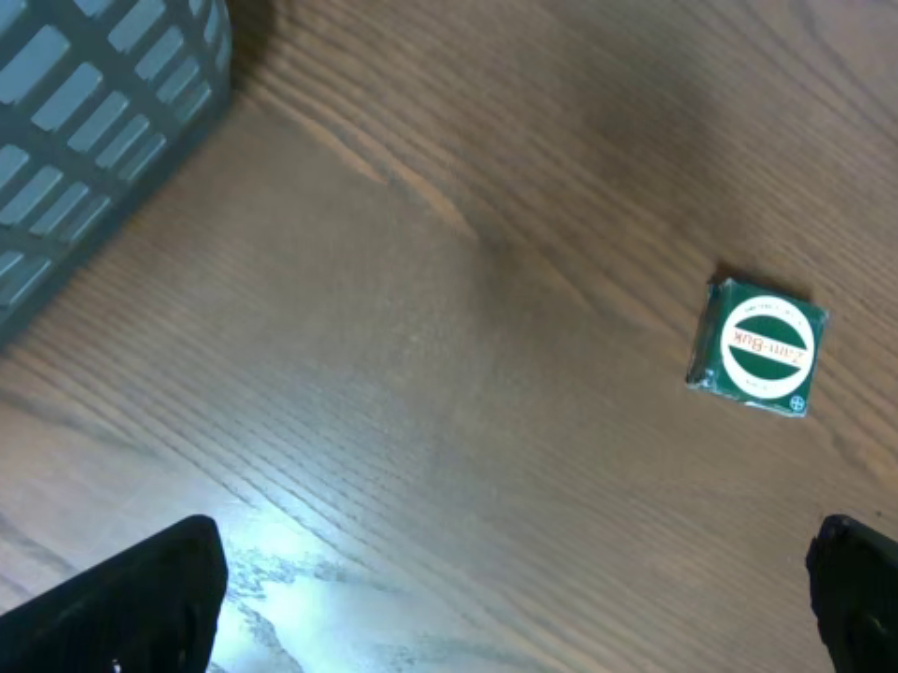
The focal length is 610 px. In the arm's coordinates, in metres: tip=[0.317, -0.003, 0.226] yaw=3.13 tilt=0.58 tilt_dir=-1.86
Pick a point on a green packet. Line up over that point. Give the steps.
Green packet: pixel (762, 328)
Where the gripper would land: (432, 444)
Error right in the image ≈ 0.175 m
Error up in the image ≈ 0.064 m
Image right, in the arm's axes = (cos(yaw), sin(yaw)) = (cos(3.13), sin(3.13)) = (-1.000, 0.012)
Image up, in the arm's axes = (-sin(yaw), cos(yaw)) = (-0.012, -1.000)
Move = error right * image right + error up * image up = 0.175 * (-1.000, 0.012) + 0.064 * (-0.012, -1.000) = (-0.176, -0.062) m
Goal = tip + move = (0.317, -0.003) + (-0.176, -0.062) = (0.141, -0.065) m
Length of the move = sqrt((-0.176)^2 + (-0.062)^2) = 0.187 m
Lined up already (within 0.02 m)? 0.187 >= 0.02, so no
